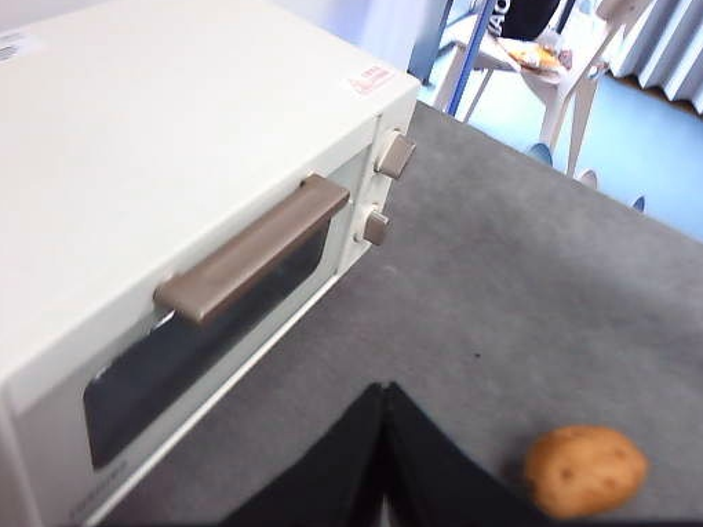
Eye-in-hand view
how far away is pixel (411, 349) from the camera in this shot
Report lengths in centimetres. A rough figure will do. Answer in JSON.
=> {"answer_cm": 55}
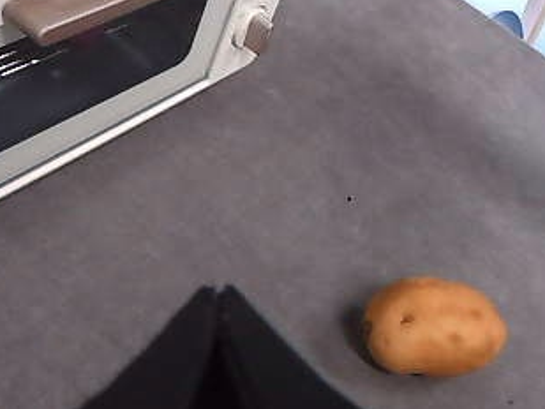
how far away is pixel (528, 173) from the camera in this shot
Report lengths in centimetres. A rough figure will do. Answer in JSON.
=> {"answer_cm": 74}
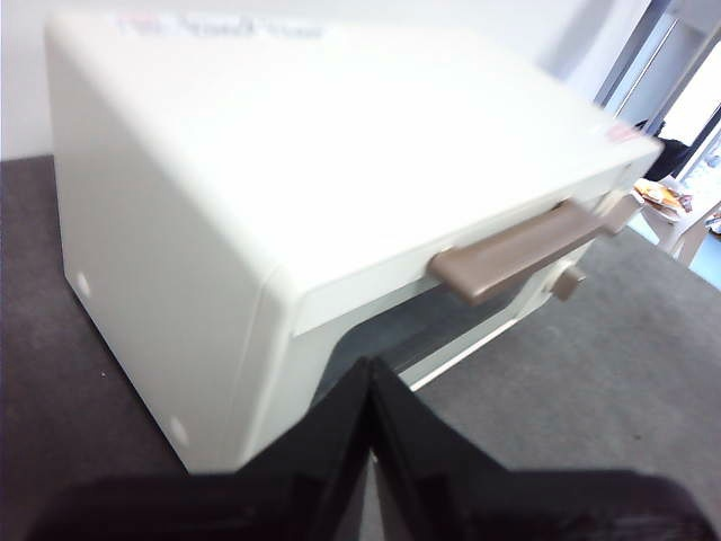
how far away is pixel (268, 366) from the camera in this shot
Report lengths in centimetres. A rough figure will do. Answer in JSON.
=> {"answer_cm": 19}
